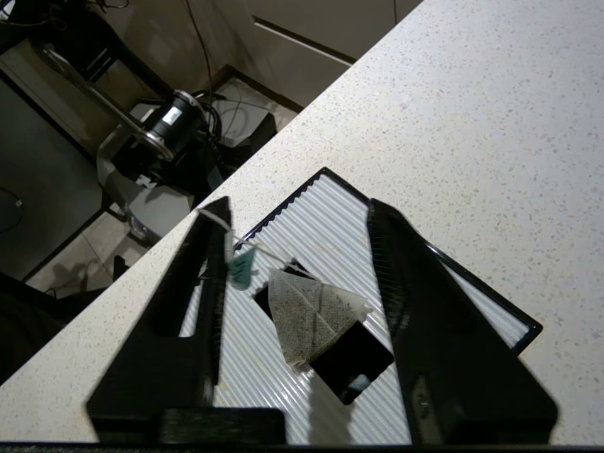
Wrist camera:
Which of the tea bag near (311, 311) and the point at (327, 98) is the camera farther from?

The point at (327, 98).

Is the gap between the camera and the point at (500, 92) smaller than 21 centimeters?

No.

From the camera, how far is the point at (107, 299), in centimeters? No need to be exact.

42 centimeters.

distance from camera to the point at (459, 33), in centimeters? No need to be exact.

48 centimeters.

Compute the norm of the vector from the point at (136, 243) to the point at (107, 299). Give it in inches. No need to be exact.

48 inches.

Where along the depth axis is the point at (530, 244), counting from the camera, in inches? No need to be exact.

13 inches.

